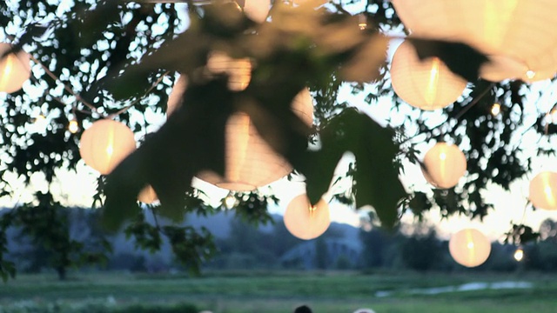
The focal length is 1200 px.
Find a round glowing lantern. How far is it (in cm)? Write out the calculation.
Pixel: (254, 152)
Endpoints: (218, 186), (311, 96)
Apparent span = √((311 - 218)² + (186 - 96)²) = 129 px
Actual span ≈ 30.0 cm
Distance from the camera = focal length · actual span / apparent span = 1200 · 30.0 / 129 = 279.1 cm
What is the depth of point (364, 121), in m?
2.864
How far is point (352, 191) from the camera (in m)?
2.799
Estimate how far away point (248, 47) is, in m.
2.887
